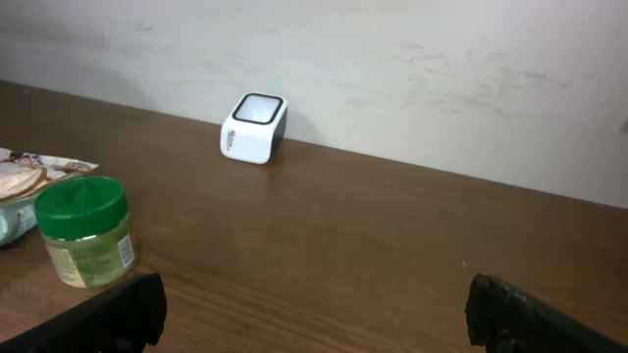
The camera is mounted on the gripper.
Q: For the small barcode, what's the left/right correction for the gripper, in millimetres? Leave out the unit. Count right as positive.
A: -175
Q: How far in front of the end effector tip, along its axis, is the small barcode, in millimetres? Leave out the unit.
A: 168
